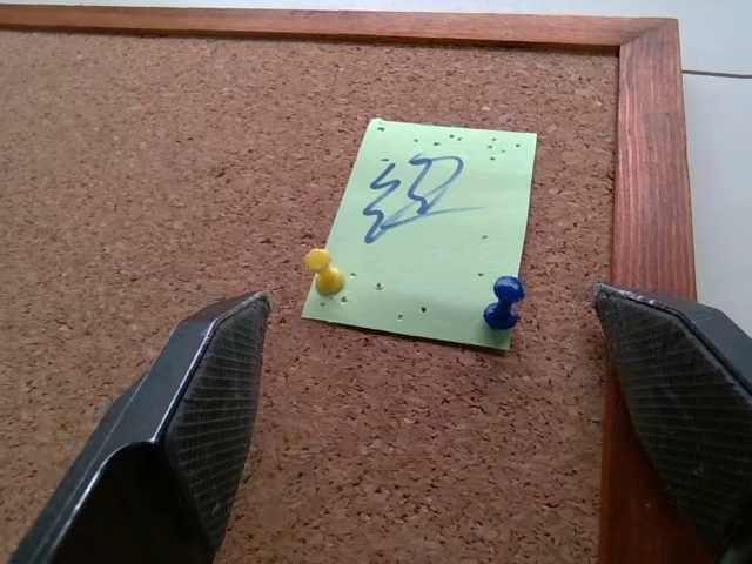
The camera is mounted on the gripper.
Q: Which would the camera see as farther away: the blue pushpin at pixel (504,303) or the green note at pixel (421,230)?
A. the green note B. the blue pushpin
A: A
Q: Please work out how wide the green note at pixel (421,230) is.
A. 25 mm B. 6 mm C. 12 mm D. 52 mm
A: D
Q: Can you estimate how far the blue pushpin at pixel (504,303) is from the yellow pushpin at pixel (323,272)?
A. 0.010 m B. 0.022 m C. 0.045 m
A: C
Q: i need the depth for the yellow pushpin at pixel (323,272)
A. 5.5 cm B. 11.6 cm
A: B
